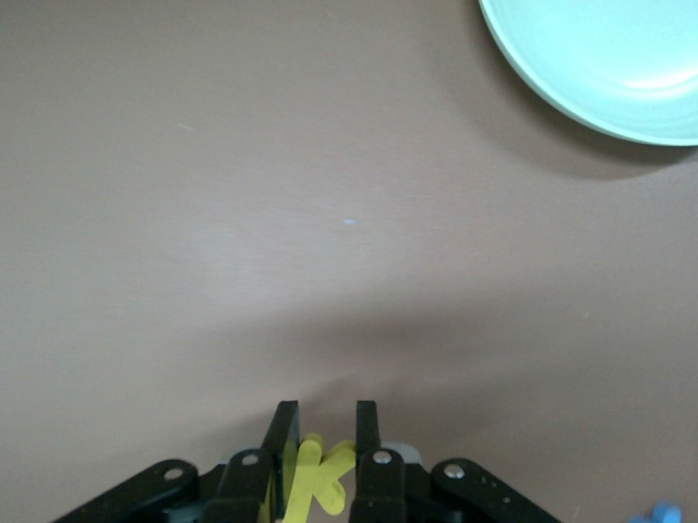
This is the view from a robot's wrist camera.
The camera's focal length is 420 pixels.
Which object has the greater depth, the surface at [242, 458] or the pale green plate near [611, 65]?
Looking at the surface at [242, 458] and the pale green plate near [611, 65], the one further back is the pale green plate near [611, 65].
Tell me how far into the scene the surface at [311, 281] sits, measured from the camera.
In this image, the depth of the surface at [311, 281] is roughly 21.9 cm.
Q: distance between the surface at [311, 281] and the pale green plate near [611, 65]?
As the crow flies, the surface at [311, 281] to the pale green plate near [611, 65] is 19.4 cm.
